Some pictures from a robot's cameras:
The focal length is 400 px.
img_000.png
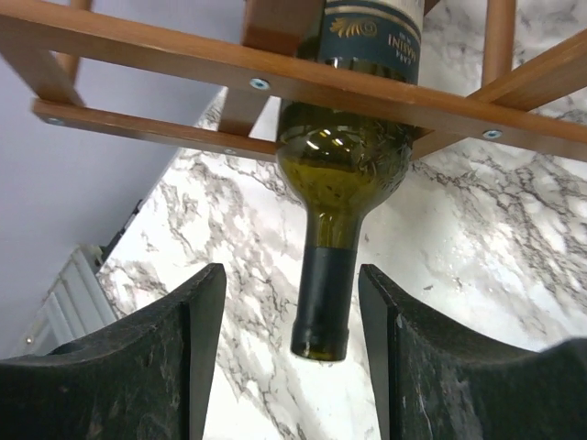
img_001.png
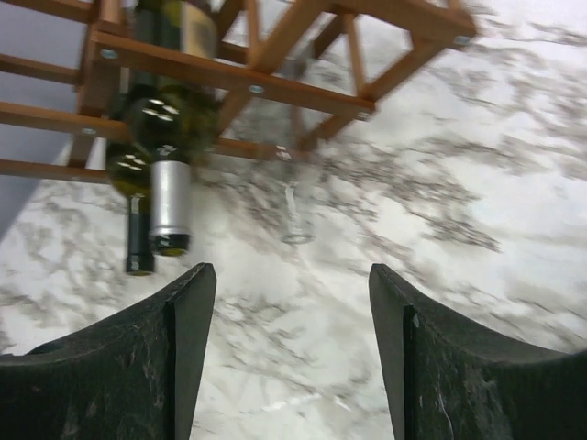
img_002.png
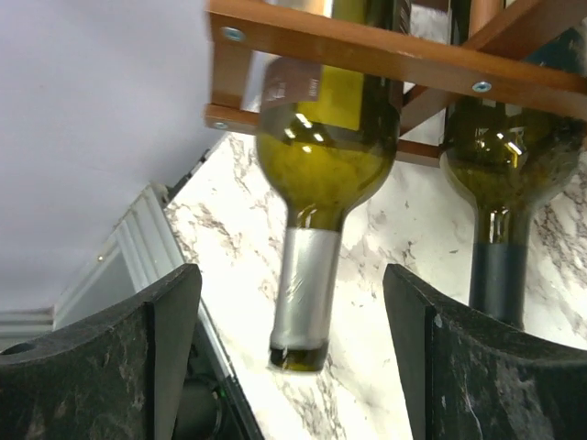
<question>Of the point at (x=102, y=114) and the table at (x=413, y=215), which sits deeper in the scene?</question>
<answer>I think the point at (x=102, y=114).</answer>
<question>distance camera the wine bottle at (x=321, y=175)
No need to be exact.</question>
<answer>Close to 18 centimetres.</answer>
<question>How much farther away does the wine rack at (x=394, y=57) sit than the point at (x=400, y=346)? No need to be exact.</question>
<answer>The wine rack at (x=394, y=57) sits 3 centimetres further back.</answer>
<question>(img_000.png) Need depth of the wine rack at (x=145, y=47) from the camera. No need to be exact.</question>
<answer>Estimated at 14 centimetres.</answer>
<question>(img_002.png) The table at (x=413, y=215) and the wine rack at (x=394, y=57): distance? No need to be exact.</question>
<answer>They're about 19 centimetres apart.</answer>
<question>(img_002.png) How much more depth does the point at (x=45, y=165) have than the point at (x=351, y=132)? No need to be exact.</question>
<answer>The gap is 27 centimetres.</answer>
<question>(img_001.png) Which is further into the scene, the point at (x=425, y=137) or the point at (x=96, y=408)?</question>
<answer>The point at (x=425, y=137) is the more distant one.</answer>
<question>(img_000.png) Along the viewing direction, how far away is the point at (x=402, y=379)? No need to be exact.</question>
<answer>Close to 8 centimetres.</answer>
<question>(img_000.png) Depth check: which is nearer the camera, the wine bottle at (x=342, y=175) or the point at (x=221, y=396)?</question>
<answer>The wine bottle at (x=342, y=175) is closest.</answer>
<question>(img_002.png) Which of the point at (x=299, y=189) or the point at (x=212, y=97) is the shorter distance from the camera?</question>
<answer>The point at (x=299, y=189) is nearer.</answer>
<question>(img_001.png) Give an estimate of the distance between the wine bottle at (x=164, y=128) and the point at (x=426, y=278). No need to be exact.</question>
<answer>I'd say 27 centimetres.</answer>
